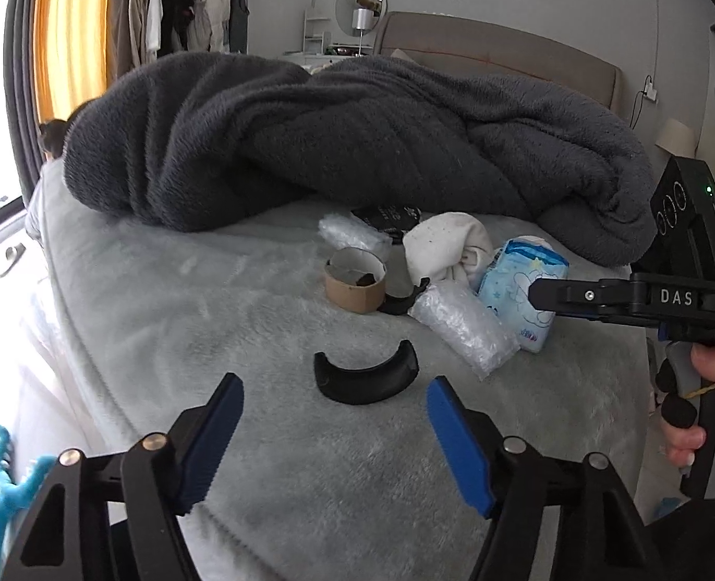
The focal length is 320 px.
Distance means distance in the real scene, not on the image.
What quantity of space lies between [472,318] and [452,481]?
96 mm

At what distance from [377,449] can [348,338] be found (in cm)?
7.4

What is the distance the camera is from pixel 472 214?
0.41 metres

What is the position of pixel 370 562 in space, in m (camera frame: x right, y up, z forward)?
(0.008, -0.114, 0.099)

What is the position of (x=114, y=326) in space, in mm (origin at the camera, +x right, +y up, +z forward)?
(-177, -26, 185)

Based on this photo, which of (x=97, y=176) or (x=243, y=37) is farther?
(x=243, y=37)

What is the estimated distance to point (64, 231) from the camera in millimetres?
289

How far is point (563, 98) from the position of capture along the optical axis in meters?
0.31

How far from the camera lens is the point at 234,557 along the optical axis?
9.5cm

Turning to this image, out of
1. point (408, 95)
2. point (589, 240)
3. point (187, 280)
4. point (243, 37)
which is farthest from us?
point (243, 37)

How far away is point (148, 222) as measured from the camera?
29.1 centimetres

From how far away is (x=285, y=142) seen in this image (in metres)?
0.27

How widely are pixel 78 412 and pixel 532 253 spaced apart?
87.3 centimetres

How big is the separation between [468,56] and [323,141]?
1809 mm

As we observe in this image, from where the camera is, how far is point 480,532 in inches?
4.25

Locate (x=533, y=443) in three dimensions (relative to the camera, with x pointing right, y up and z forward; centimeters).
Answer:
(9.9, -8.3, 14.3)

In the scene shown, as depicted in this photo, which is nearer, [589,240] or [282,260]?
[282,260]

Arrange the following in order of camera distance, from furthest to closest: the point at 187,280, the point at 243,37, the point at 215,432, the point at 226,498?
the point at 243,37, the point at 187,280, the point at 226,498, the point at 215,432

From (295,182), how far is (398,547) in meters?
0.35

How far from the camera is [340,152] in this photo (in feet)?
0.98

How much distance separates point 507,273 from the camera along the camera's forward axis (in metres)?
0.21

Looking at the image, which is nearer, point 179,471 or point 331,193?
point 179,471

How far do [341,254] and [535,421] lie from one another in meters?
0.18
